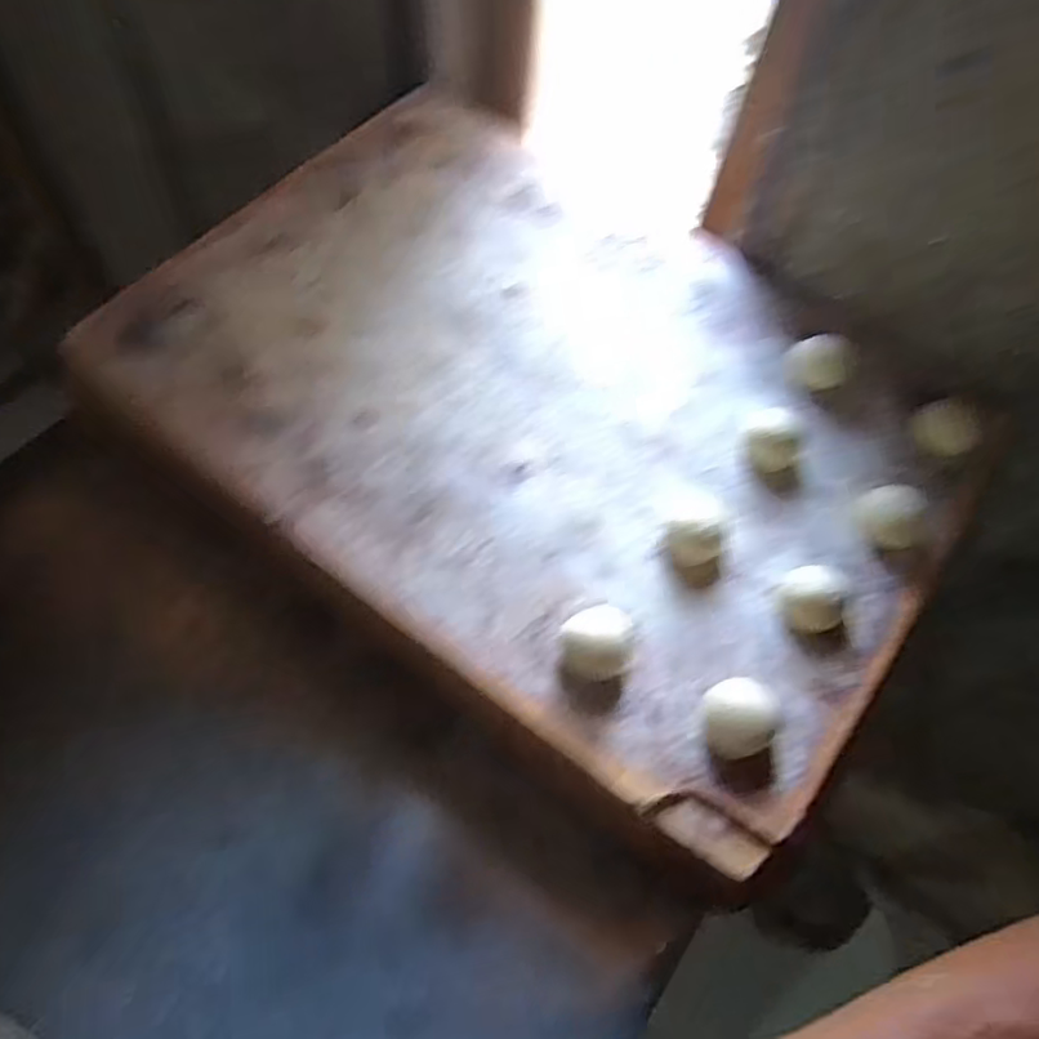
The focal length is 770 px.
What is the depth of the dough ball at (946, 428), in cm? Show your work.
Endpoints: (911, 428), (981, 427)
True size ≈ 5.1 cm
Apparent size = √((981 − 911)² + (428 − 427)²) = 70 px
Distance from the camera = focal length × true size ÷ apparent size = 770 × 5.1 ÷ 70 = 56.1 cm
